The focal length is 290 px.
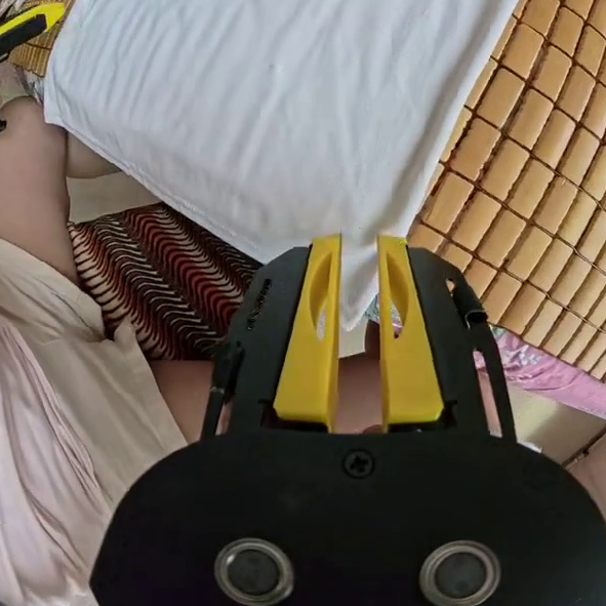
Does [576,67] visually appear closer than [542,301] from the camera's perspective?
Yes

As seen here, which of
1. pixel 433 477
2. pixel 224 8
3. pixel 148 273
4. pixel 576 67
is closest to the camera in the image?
pixel 433 477

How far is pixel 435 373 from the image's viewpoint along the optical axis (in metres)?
0.066

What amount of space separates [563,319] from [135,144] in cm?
40.6

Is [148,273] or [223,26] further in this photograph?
[148,273]

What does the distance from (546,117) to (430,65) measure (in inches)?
3.49

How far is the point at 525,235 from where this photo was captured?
0.513 ft

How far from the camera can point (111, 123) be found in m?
0.219

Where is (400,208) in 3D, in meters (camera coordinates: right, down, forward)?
(0.063, -0.060, 0.172)

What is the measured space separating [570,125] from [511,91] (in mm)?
51

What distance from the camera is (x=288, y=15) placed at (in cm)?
13.3

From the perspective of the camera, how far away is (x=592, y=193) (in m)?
0.124

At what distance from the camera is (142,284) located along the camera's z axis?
0.384m

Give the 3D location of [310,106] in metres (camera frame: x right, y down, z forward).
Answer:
(0.000, -0.128, 0.160)

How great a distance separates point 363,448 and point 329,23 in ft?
0.729

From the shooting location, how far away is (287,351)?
79mm

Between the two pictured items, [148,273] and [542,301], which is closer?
[542,301]

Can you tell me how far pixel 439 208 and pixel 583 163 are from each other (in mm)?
117

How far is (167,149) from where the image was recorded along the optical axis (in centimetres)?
21.1

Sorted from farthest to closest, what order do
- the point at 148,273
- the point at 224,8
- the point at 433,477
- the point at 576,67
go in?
1. the point at 148,273
2. the point at 224,8
3. the point at 576,67
4. the point at 433,477

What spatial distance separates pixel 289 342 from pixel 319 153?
144 mm

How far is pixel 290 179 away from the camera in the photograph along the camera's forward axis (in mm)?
188

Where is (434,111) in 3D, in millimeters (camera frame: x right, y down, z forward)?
(79, -117, 137)
